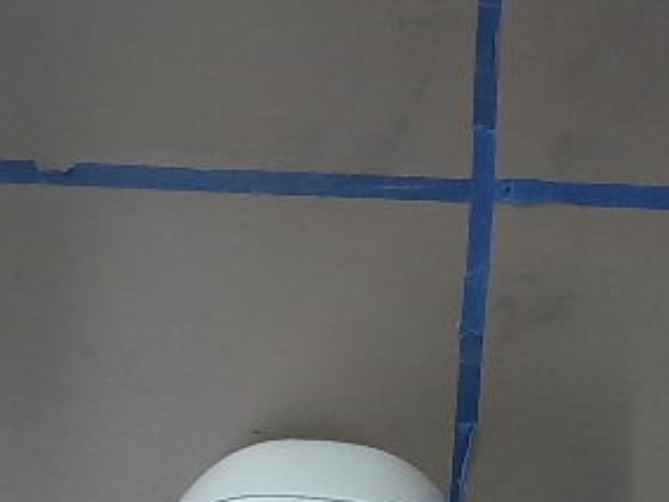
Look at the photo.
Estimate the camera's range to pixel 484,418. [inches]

18.5 inches

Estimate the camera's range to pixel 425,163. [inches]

18.3 inches

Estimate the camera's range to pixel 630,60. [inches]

18.1 inches

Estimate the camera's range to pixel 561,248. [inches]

18.3 inches

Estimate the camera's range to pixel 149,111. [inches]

18.3 inches

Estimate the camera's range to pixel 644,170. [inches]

18.2 inches

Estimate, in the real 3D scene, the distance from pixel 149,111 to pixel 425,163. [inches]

4.6 inches

